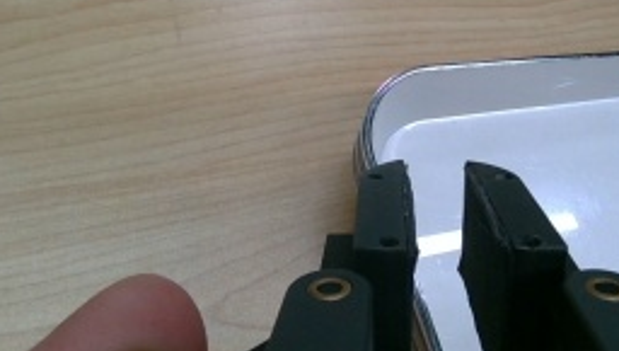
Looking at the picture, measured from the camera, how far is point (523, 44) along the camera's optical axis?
214 mm

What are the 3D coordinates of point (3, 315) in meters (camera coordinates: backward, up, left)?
(-0.136, -0.033, 0.071)

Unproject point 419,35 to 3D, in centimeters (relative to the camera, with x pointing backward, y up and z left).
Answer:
(-20.7, 5.6, -4.5)

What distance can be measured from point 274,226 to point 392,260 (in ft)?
0.276

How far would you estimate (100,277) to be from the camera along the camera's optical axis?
14.3cm

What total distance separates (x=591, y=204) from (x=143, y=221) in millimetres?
143

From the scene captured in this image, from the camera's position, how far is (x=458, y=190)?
0.166m

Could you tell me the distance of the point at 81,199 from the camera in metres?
0.153

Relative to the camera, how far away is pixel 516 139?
0.587ft

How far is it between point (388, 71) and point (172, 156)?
83mm

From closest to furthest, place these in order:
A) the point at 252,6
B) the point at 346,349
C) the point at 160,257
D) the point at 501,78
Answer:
the point at 346,349 → the point at 160,257 → the point at 501,78 → the point at 252,6

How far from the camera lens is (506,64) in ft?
0.542

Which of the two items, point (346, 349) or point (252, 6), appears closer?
point (346, 349)

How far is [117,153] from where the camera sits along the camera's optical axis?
161mm

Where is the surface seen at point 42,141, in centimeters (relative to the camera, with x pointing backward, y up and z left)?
(-16.0, 1.0, 7.4)

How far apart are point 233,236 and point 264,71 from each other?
6.2 cm

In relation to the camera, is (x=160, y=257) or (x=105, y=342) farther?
(x=160, y=257)

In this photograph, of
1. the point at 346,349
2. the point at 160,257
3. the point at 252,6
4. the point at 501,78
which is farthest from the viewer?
the point at 252,6

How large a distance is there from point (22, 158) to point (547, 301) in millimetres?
143

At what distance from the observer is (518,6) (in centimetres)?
22.8

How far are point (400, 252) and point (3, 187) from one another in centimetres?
12.1

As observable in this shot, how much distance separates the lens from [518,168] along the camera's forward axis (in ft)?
0.571
